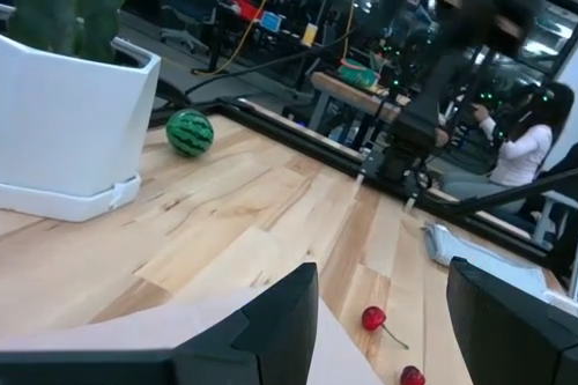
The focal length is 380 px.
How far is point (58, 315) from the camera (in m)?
0.246
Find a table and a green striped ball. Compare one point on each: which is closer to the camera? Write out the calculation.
Table: at (232, 249), depth ≈ 38.4 cm
Green striped ball: at (190, 132), depth ≈ 49.8 cm
Comparison: 38.4 < 49.8
Closer: table
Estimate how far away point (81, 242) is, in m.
0.307
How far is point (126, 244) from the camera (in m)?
0.327
